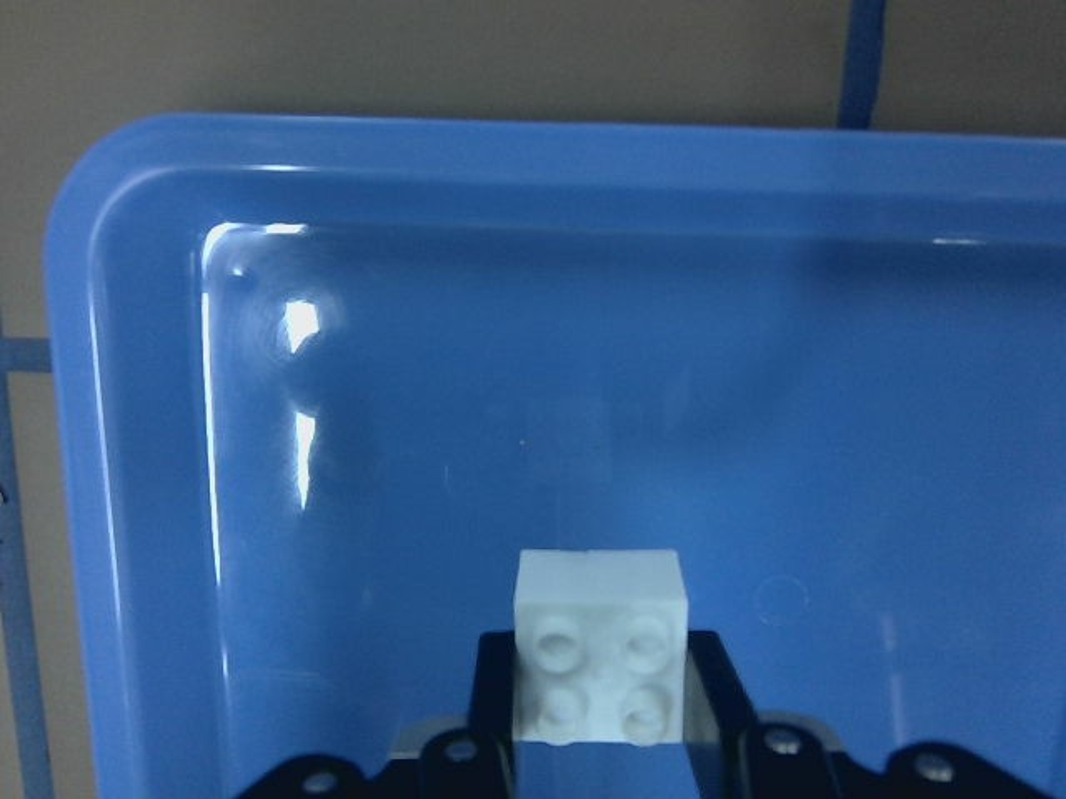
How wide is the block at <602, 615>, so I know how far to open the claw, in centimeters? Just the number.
3.1
